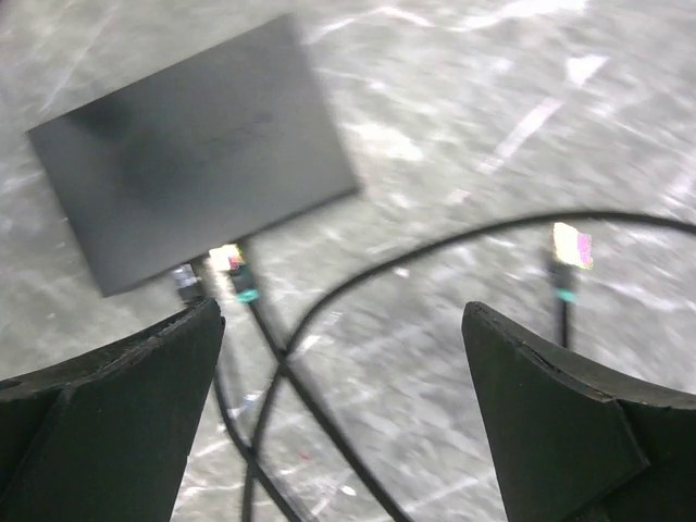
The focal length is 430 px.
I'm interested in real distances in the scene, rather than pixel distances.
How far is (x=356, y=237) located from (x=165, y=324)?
15.4 cm

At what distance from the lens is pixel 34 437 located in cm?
6.5

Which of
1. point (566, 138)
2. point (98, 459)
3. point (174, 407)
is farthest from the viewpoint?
point (566, 138)

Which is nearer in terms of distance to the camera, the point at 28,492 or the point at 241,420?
the point at 28,492

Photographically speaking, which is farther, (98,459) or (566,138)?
(566,138)

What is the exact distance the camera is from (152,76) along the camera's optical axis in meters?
0.23

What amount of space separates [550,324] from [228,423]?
20.7 cm

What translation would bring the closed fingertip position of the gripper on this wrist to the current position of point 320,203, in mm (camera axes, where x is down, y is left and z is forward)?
(-48, 14, 84)

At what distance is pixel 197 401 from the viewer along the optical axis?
0.420ft

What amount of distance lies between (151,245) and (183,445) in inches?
5.70

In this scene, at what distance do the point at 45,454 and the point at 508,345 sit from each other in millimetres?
95

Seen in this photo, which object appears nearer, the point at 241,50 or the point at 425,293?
the point at 241,50

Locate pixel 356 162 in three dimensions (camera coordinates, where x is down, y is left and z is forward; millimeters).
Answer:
(-57, 0, 255)

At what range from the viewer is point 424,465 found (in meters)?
0.27

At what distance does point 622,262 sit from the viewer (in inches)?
10.20

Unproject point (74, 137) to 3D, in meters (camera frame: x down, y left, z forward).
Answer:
(-0.066, 0.153, 0.230)

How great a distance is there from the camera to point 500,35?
250 millimetres

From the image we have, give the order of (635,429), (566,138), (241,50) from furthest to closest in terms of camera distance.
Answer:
(566,138), (241,50), (635,429)

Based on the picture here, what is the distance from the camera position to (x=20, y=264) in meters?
0.26

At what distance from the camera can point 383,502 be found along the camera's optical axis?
267mm

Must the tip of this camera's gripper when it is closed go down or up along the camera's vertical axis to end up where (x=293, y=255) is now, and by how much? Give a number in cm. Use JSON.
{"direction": "up", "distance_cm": 2.1}

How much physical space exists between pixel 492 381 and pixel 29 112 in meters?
0.30

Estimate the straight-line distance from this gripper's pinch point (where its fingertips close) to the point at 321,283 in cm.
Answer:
11.2

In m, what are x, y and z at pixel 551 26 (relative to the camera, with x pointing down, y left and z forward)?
(-0.137, -0.115, 0.250)

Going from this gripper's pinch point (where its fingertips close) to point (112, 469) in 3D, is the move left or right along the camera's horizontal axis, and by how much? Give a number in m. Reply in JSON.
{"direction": "left", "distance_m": 0.044}

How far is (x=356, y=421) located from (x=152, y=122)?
0.687ft

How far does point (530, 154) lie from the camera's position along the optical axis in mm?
255
